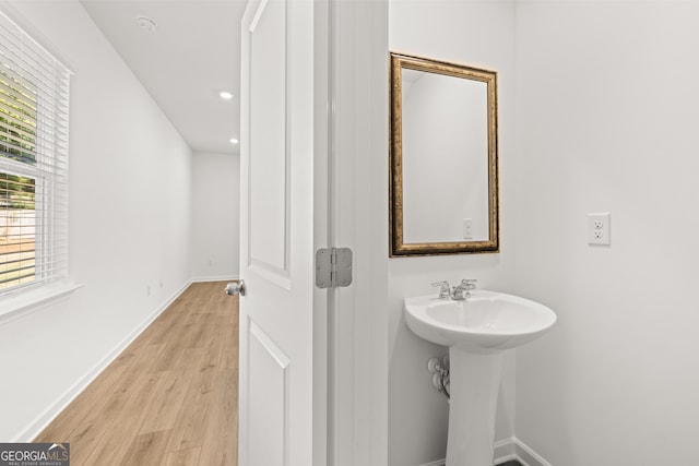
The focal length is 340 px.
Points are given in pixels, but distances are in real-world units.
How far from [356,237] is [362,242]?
0.06 ft

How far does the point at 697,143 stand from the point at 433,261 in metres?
0.92

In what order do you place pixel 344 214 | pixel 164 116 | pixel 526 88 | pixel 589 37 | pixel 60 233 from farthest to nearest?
pixel 164 116 > pixel 60 233 > pixel 526 88 > pixel 589 37 > pixel 344 214

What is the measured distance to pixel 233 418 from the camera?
1916 millimetres

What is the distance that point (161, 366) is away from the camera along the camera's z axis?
8.63 feet

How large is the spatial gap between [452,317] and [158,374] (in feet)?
7.26

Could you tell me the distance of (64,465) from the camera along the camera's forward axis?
5.09 feet

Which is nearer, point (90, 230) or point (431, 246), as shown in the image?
point (431, 246)

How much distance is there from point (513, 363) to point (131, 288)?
10.7 ft

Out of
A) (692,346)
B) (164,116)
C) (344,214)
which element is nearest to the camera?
(344,214)

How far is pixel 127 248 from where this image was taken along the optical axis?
314 centimetres

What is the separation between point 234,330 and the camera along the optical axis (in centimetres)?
353

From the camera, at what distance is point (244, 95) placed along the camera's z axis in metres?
1.30

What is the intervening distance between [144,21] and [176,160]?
2983 mm

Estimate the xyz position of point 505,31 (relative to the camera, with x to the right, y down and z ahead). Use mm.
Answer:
(754, -979, 1653)

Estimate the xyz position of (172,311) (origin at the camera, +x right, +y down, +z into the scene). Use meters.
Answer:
(-2.24, 0.99, 4.30)

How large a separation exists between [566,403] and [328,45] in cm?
164

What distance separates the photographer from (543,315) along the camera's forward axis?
1.25m

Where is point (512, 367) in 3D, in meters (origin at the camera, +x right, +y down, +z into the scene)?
(0.80, 0.66, 1.68)

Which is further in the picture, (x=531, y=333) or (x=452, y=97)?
(x=452, y=97)

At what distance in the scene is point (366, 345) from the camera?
696 mm

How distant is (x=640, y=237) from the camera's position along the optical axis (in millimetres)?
1184

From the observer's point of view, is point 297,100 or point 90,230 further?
point 90,230
